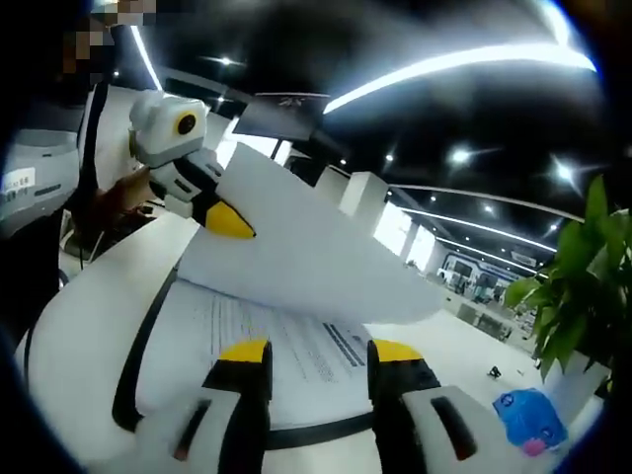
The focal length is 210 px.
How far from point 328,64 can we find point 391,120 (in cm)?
134.6

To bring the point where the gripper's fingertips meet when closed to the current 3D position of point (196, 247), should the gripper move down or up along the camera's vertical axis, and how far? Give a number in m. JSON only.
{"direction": "up", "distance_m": 0.052}

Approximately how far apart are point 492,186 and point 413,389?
4288 mm

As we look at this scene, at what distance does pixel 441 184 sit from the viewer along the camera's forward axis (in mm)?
3791

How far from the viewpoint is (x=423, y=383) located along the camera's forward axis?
61mm

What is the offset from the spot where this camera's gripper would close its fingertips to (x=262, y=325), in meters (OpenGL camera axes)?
(-0.077, -0.037, -0.092)

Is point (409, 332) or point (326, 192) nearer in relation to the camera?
point (409, 332)

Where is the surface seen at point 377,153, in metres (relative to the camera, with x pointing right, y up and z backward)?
(1.179, 1.866, -3.891)

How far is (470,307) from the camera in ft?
7.40

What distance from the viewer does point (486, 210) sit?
3.64 meters

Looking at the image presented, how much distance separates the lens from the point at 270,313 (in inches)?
10.05

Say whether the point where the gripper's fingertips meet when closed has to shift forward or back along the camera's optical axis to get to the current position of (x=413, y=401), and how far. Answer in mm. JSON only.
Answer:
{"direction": "back", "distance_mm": 78}

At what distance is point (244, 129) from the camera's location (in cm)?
113.8

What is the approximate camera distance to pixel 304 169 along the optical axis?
2.20 m

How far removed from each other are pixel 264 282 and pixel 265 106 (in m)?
1.31

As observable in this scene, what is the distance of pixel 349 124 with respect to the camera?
10.947 ft

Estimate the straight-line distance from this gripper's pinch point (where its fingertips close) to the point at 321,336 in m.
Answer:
0.14

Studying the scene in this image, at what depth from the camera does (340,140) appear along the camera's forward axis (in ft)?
13.08

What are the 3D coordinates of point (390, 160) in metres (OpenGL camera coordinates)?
(1.450, 1.735, -3.899)

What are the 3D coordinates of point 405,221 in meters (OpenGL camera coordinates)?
(2.509, 0.673, -5.791)

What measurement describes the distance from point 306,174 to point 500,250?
583.9 cm

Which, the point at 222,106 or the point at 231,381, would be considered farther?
the point at 222,106

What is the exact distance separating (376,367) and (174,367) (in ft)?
0.45

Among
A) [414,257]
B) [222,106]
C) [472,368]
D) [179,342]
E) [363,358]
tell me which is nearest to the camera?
[179,342]

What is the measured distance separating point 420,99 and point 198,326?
3066 mm

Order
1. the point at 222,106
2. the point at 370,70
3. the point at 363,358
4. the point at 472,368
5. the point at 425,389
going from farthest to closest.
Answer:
the point at 222,106 > the point at 370,70 > the point at 472,368 > the point at 363,358 > the point at 425,389

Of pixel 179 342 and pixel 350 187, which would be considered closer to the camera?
pixel 179 342
